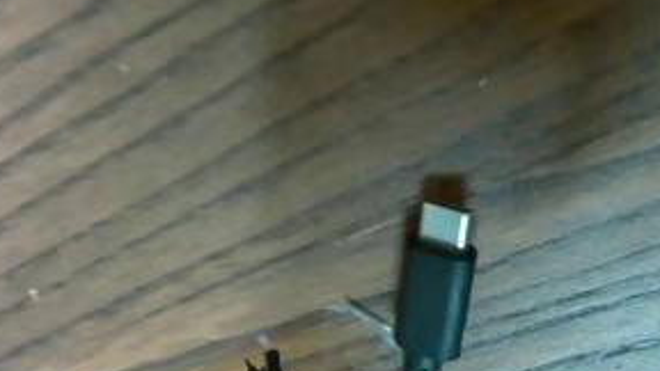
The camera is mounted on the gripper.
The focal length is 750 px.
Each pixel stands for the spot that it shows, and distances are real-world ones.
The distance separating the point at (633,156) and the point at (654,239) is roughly 1.5 centimetres.
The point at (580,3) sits 10.4 centimetres from the camera.
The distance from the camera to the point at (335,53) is 11.6 centimetres.
